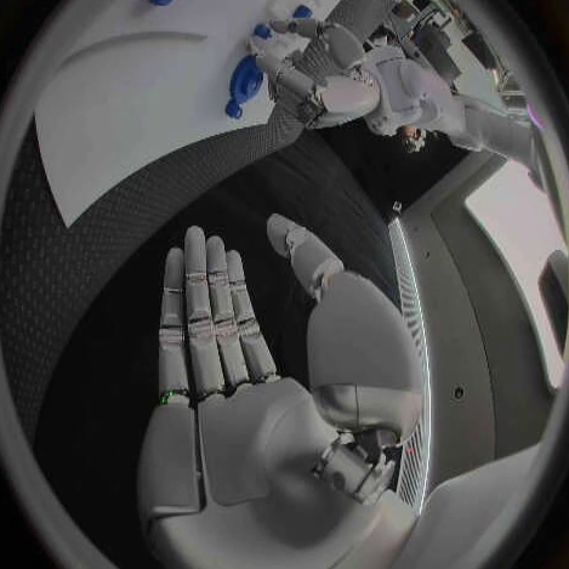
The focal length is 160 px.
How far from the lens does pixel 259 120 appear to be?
0.276m

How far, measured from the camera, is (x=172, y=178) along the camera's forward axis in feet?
0.609

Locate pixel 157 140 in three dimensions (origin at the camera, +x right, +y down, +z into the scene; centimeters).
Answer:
(-13.7, -12.6, 11.6)

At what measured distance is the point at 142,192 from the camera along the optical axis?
14.5 cm

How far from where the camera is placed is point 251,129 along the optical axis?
287 millimetres

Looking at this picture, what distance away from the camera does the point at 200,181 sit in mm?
257

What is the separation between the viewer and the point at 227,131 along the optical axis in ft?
0.729

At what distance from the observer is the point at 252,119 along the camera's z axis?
0.835 ft

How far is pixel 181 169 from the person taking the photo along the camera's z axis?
19.0 cm

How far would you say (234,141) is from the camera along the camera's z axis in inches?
10.51
